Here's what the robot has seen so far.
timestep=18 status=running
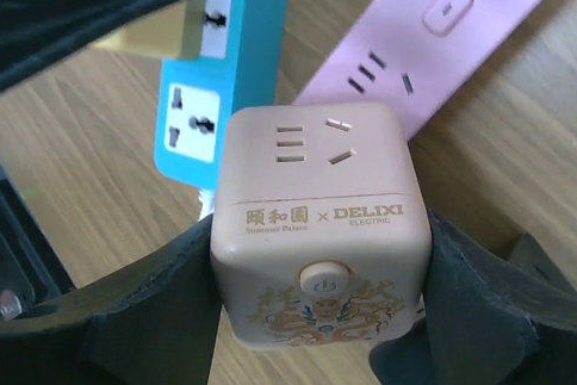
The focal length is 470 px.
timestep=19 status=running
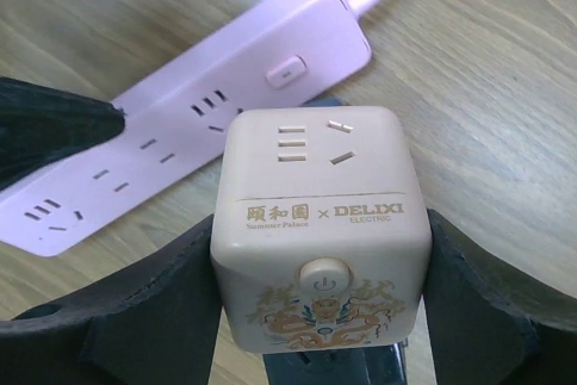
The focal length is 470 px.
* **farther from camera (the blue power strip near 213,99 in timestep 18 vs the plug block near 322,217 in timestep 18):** the blue power strip
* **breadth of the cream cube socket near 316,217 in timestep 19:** 5.4 cm
